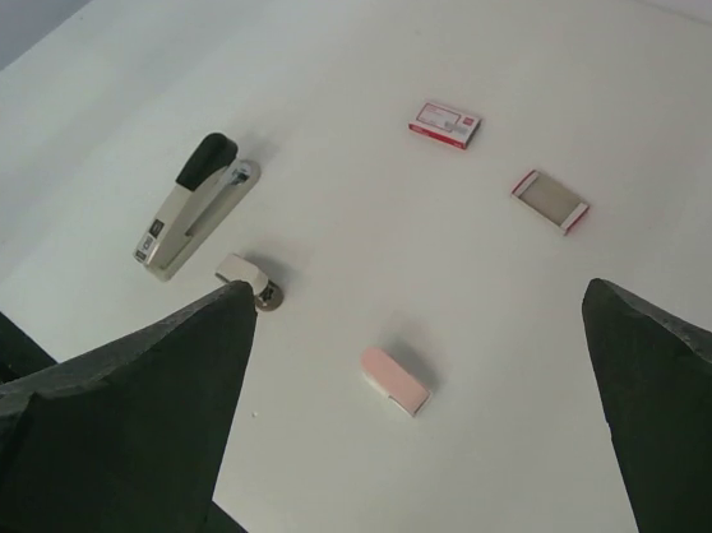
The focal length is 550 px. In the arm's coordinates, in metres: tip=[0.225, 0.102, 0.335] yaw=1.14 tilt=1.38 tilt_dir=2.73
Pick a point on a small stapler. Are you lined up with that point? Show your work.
Small stapler: pixel (218, 176)
Spot straight below the gripper: (469, 440)
Error right in the image ≈ -0.233 m
Error up in the image ≈ 0.242 m
Image right, in the arm's axes = (cos(yaw), sin(yaw)) = (cos(1.14), sin(1.14)) = (0.418, 0.909)
Image up, in the arm's axes = (-sin(yaw), cos(yaw)) = (-0.909, 0.418)
Move = error right × image right + error up × image up = -0.233 × (0.418, 0.909) + 0.242 × (-0.909, 0.418) = (-0.317, -0.111) m
Target = tip + move = (0.225, 0.102) + (-0.317, -0.111) = (-0.092, -0.009) m
Distance to move = √((-0.317)² + (-0.111)²) = 0.336 m
Lined up (within 0.02 m)? 0.336 ≥ 0.02, so no
